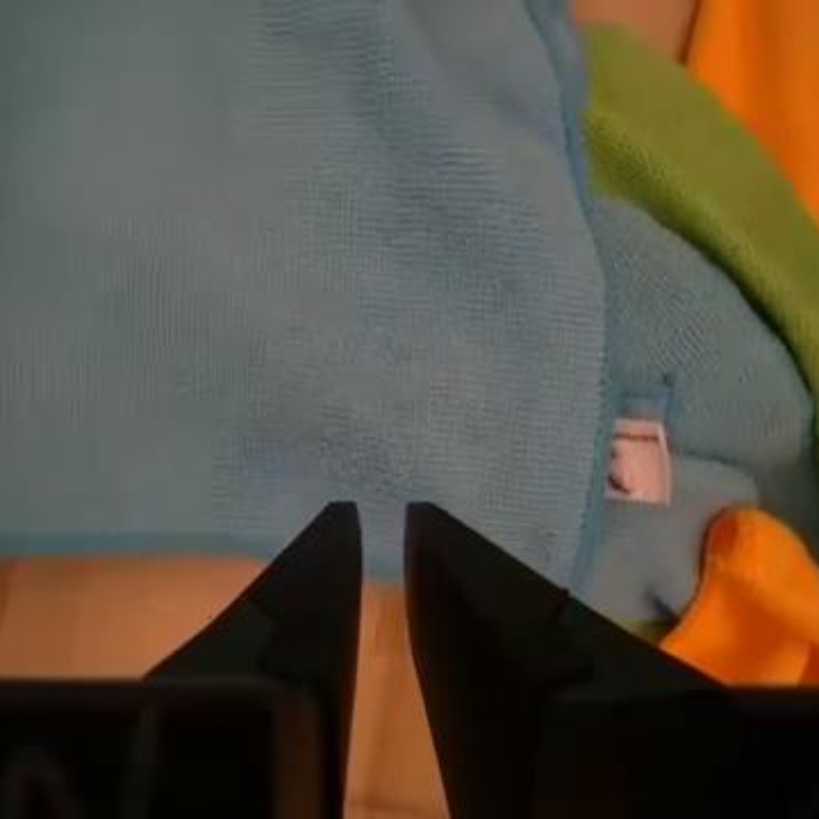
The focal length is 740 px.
- how long the white tag is?
A. 1.0 cm
B. 2.1 cm
C. 0.5 cm
- B. 2.1 cm
- the white tag how wide
A. 1.4 cm
B. 2.7 cm
- A. 1.4 cm
- Estimate depth: the white tag.
A. 33.7 cm
B. 9.8 cm
C. 18.2 cm
- C. 18.2 cm
